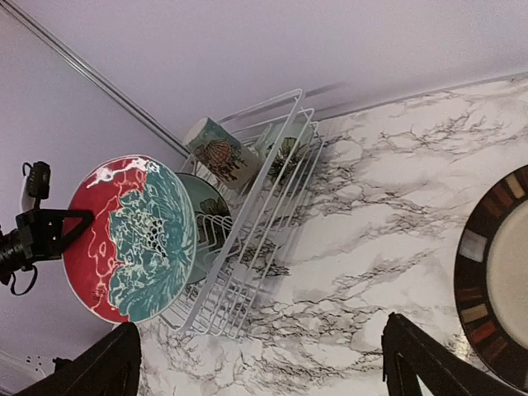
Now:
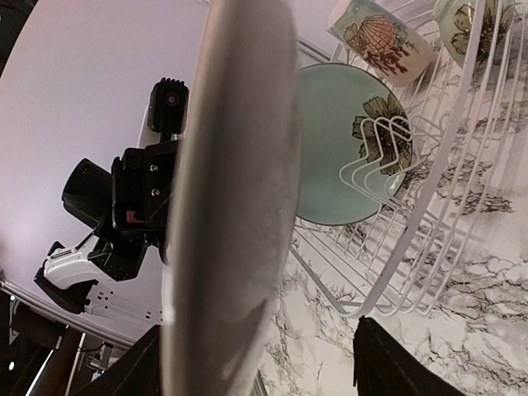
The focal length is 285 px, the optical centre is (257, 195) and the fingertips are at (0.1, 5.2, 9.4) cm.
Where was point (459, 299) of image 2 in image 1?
[257, 329]
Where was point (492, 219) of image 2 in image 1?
[277, 280]
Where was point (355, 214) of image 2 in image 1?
[190, 278]
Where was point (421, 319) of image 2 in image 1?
[235, 344]
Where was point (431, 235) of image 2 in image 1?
[239, 292]
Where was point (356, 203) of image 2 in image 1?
[191, 271]
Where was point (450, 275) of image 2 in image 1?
[250, 315]
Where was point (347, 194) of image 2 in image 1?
[183, 264]
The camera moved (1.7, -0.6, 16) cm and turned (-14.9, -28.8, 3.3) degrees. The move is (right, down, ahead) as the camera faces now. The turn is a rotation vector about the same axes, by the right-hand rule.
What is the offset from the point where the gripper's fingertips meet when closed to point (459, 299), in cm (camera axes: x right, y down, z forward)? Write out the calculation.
In image 1: (257, 329)
Lens distortion: too large to triangulate
Depth by eye ≈ 19.6 cm
Right of the camera ≈ 17.9 cm
Down from the camera ≈ 9.2 cm
From the fingertips = (right, down, depth) − fingertips = (17.9, 9.2, 19.6) − (0.1, 5.2, 9.4) = (17.8, 4.0, 10.2) cm
Would the fingertips close on that exact spot? no
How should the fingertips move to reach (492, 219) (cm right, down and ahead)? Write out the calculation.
In image 1: (277, 280)
Lens distortion: too large to triangulate
Depth by eye ≈ 19.4 cm
Right of the camera ≈ 21.2 cm
Down from the camera ≈ 2.2 cm
From the fingertips = (right, down, depth) − fingertips = (21.2, 2.2, 19.4) − (0.1, 5.2, 9.4) = (21.1, -3.0, 10.0) cm
Would the fingertips close on that exact spot? no
